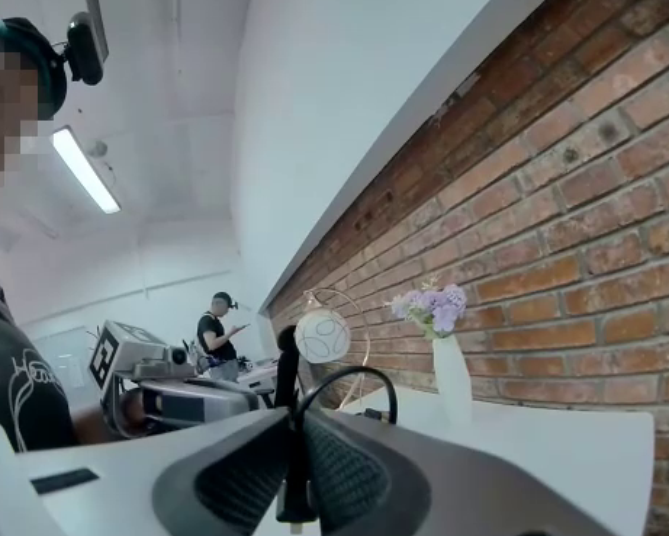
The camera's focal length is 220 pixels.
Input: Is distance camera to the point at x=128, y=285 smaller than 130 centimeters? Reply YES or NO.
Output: NO
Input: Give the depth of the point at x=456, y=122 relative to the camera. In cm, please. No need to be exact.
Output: The depth is 45 centimeters.
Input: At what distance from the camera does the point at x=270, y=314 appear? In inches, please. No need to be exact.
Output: I'd say 101 inches.
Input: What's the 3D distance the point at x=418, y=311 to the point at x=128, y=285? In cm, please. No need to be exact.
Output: It comes to 344 centimeters.
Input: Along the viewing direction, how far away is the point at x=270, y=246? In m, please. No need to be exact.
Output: I'd say 1.45 meters.
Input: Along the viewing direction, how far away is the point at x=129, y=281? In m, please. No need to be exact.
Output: Looks like 2.22 meters.
